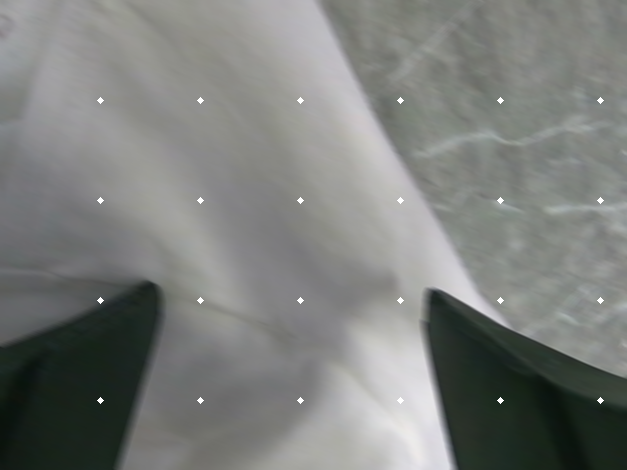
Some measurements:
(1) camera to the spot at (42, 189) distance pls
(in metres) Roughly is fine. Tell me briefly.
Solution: Approximately 0.12 m.
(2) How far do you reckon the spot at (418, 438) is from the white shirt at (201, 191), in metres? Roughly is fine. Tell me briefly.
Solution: Best guess: 0.17 m.
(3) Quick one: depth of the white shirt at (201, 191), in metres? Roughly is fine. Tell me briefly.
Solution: Roughly 0.14 m.
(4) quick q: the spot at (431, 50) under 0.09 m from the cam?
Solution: No.
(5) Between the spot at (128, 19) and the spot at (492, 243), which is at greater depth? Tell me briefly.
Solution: The spot at (492, 243) sits farther back.
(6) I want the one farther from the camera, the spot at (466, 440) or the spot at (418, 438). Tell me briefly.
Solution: The more distant is the spot at (418, 438).
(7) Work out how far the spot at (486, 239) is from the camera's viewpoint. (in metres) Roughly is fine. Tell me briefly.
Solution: Its depth is about 0.23 m.
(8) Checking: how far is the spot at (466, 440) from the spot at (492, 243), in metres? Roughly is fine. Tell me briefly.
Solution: Straight line: 0.14 m.
